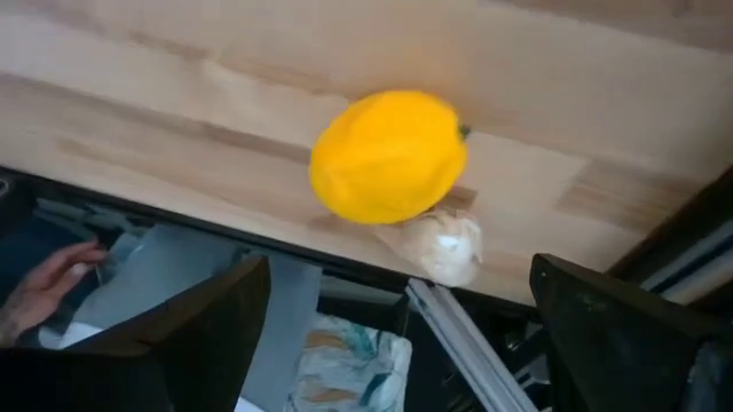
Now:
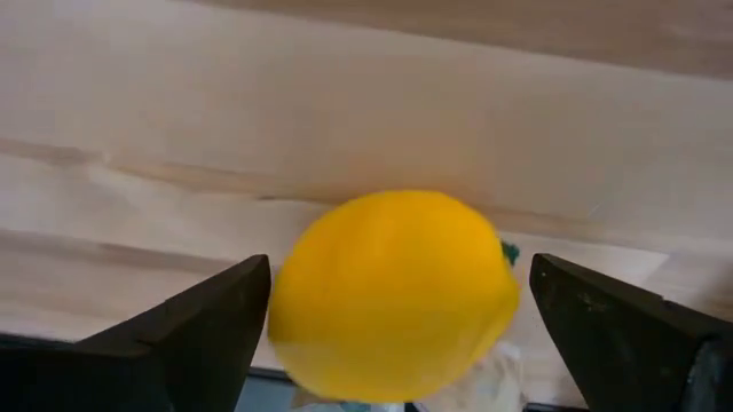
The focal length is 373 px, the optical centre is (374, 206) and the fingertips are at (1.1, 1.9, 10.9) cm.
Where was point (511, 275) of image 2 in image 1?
[461, 144]
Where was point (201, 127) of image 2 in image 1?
[282, 37]
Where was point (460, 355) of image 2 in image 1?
[421, 191]
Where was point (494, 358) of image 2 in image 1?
[456, 224]
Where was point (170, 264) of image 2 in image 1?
[251, 144]
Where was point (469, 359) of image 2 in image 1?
[427, 197]
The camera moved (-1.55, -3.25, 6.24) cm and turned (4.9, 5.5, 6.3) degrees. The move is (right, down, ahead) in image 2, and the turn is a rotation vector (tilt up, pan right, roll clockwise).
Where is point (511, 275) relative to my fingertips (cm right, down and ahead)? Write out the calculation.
Match in image 1: (461, 144)
Lens distortion: small
Corrected for the turn = (461, 144) rotated by (-4.9, -5.5, -6.3) degrees = (418, 170)
Disparity in y = 170 - 275 = -105 px
Pixels from centre = 170 - 206 = -36 px
Depth = (focal length * move down - pixels from centre * move ahead) / disparity = (373 * (-3.25) - (-36) * 6.24) / (-105) = (-1212.25 - (-224.64)) / (-105) = -987.61 / (-105) = 9.4 cm
Right of the camera = (x - centre x) * depth / focal length = (511 - 374) * 9.4 / 373 = 3.5 cm
Down from the camera = (y - centre y) * depth / focal length = (275 - 206) * 9.4 / 373 = 1.7 cm
From the fingertips = (right, down, depth) - fingertips = (3.5, 1.7, 9.4) - (1.1, 1.9, 10.9) = (2.4, -0.2, -1.5) cm
Is that point where the fingertips would close? maybe
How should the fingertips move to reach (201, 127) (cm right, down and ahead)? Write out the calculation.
Match in image 1: (282, 37)
Lens distortion: small
Corrected for the turn = (282, 37) rotated by (-4.9, -5.5, -6.3) degrees = (230, 82)
Disparity in y = 82 - 127 = -45 px
Pixels from centre = 82 - 206 = -124 px
Depth = (focal length * move down - pixels from centre * move ahead) / disparity = (373 * (-3.25) - (-124) * 6.24) / (-45) = (-1212.25 - (-773.76)) / (-45) = -438.49 / (-45) = 9.7 cm
Right of the camera = (x - centre x) * depth / focal length = (201 - 374) * 9.7 / 373 = -4.5 cm
Down from the camera = (y - centre y) * depth / focal length = (127 - 206) * 9.7 / 373 = -2.1 cm
From the fingertips = (right, down, depth) - fingertips = (-4.5, -2.1, 9.7) - (1.1, 1.9, 10.9) = (-5.6, -4.0, -1.2) cm
Is that point where the fingertips would close? no
